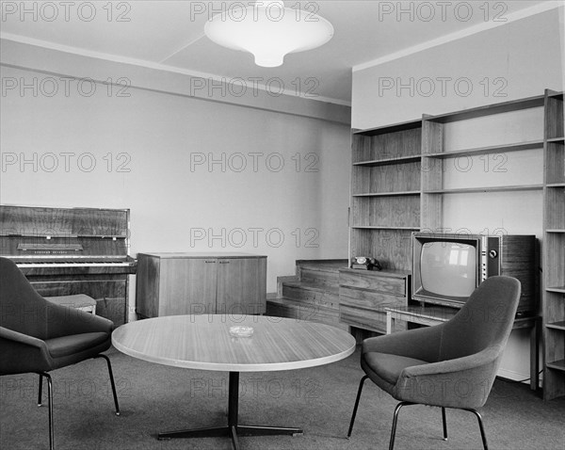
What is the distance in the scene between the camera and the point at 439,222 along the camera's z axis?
4.64 metres

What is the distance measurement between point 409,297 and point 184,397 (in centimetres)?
201

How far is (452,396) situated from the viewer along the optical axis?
92.5 inches

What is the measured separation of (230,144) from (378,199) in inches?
80.3

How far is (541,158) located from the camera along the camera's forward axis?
12.9ft

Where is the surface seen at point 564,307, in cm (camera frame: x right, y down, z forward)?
(192, 56, 370)

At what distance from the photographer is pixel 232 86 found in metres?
6.28

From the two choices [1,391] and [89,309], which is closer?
[1,391]

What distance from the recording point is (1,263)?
312 cm

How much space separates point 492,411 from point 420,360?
820mm

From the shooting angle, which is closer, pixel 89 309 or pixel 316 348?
pixel 316 348

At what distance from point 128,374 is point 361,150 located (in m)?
2.94

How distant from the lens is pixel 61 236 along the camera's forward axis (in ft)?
16.6

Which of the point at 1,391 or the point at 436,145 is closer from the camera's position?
the point at 1,391

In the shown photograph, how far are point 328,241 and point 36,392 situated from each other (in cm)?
440

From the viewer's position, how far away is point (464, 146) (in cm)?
449

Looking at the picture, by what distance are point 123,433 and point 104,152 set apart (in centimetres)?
346

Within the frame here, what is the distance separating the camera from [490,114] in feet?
14.0

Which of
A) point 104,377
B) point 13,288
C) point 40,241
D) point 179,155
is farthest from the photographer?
point 179,155

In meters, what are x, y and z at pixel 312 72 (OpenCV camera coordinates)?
(0.32, -1.64, 5.83)

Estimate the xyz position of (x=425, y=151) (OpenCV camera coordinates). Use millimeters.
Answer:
(1171, -607, 4473)

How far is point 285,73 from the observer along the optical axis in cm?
596

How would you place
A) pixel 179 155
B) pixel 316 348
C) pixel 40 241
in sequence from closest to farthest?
pixel 316 348 < pixel 40 241 < pixel 179 155
